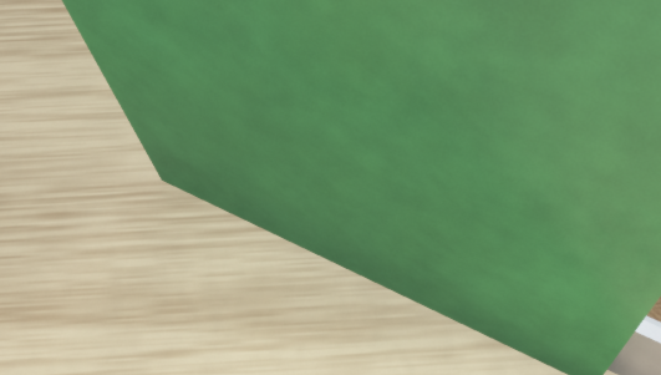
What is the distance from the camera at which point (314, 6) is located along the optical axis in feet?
1.014

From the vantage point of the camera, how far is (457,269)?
1.475 ft

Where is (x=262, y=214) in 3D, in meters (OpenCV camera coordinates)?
(-0.044, 0.017, 0.540)

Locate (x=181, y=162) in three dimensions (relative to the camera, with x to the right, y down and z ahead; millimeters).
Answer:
(-94, -16, 535)

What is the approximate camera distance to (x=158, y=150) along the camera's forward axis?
0.537 metres

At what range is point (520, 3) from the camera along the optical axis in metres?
0.248

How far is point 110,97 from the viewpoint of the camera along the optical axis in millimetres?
624

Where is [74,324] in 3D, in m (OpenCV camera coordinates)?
(-0.161, 0.086, 0.544)

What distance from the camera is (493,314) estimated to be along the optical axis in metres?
0.478

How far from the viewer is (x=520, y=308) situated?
44.9 cm

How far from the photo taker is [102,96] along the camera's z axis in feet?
2.052

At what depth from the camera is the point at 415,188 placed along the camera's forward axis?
0.393 metres
